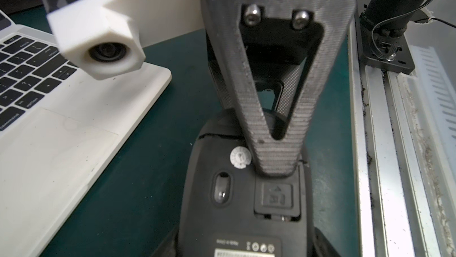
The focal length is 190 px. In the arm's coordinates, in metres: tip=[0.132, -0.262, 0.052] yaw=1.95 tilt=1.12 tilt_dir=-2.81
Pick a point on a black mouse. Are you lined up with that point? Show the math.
Black mouse: at (241, 229)
Where the gripper would land if lowered vertically: (246, 238)
Offset right in the image: about -0.004 m
Offset up in the image: about -0.002 m
Image right, in the arm's axes = (cos(yaw), sin(yaw)) = (cos(1.95), sin(1.95)) = (-0.370, 0.929)
Image up, in the arm's axes = (-sin(yaw), cos(yaw)) = (-0.929, -0.370)
Move = offset right * image right + offset up * image up = -0.004 * (-0.370, 0.929) + (-0.002) * (-0.929, -0.370) = (0.003, -0.003) m
Target = tip + move = (0.132, -0.262) + (0.003, -0.003) = (0.135, -0.265) m
Length of the move = sqrt(0.003^2 + (-0.003)^2) = 0.004 m
Lined up (within 0.02 m)? 0.004 < 0.02, so yes
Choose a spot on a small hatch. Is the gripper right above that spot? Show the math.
Small hatch: at (276, 197)
Where the gripper would land if lowered vertically: (246, 238)
Offset right in the image: about 0.010 m
Offset up in the image: about 0.010 m
Image right, in the arm's axes = (cos(yaw), sin(yaw)) = (cos(1.95), sin(1.95)) = (-0.370, 0.929)
Image up, in the arm's axes = (-sin(yaw), cos(yaw)) = (-0.929, -0.370)
Move = offset right * image right + offset up * image up = 0.010 * (-0.370, 0.929) + 0.010 * (-0.929, -0.370) = (-0.013, 0.006) m
Target = tip + move = (0.132, -0.262) + (-0.013, 0.006) = (0.119, -0.256) m
Length of the move = sqrt((-0.013)^2 + 0.006^2) = 0.014 m
Lined up (within 0.02 m)? 0.014 < 0.02, so yes
